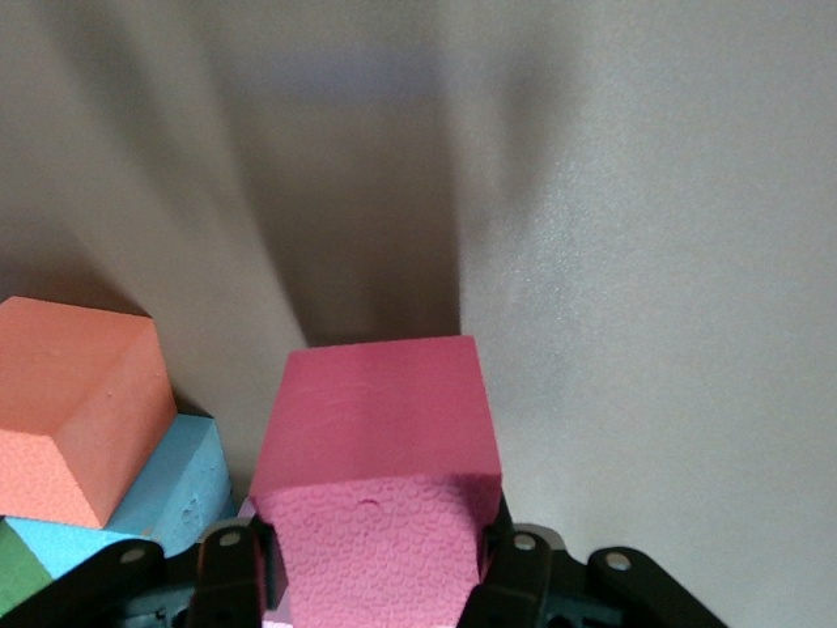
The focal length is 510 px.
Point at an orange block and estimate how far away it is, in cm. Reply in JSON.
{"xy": [72, 401], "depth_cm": 17.3}
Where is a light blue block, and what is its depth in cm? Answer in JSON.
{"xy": [183, 476], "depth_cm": 22.3}
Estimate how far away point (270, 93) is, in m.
0.149
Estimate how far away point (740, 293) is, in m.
0.175
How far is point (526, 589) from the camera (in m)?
0.093
